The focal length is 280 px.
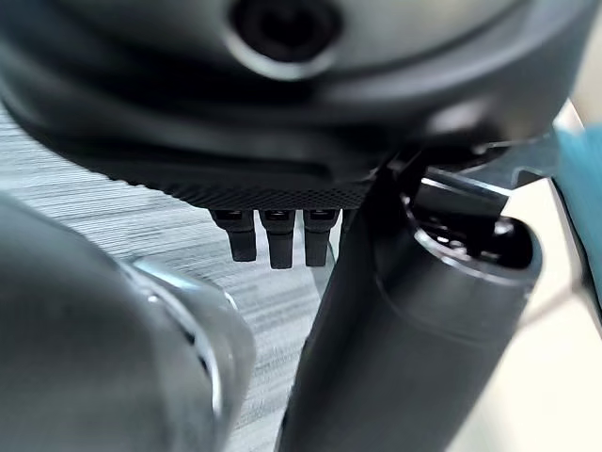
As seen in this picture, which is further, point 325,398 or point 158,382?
point 158,382

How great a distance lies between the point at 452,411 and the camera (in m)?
0.069

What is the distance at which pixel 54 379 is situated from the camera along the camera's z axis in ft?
0.275

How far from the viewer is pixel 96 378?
9.3 centimetres

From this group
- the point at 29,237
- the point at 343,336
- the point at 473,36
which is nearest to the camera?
the point at 473,36

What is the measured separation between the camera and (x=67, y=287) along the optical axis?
0.099 metres

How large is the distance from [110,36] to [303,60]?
2.8 cm

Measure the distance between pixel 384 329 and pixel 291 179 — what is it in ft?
0.131

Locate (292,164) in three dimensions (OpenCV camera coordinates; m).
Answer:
(-0.005, -0.015, 0.061)

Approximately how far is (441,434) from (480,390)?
0.056ft

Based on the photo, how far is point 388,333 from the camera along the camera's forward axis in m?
0.062

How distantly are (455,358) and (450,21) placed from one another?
0.200 feet

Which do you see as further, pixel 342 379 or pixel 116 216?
pixel 116 216

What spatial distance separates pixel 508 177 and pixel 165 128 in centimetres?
6.7

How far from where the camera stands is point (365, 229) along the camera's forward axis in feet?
0.220

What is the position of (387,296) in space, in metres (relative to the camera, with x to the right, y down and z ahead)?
(0.015, 0.012, 0.060)

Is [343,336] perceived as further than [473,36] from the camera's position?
Yes

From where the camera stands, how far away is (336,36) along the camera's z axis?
4.2cm

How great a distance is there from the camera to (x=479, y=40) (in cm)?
4.2

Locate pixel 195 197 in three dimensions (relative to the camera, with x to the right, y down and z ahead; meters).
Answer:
(-0.034, -0.011, 0.081)

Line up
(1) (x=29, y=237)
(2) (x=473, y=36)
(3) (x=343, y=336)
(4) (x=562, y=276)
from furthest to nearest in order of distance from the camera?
(4) (x=562, y=276)
(1) (x=29, y=237)
(3) (x=343, y=336)
(2) (x=473, y=36)

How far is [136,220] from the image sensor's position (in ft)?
2.010
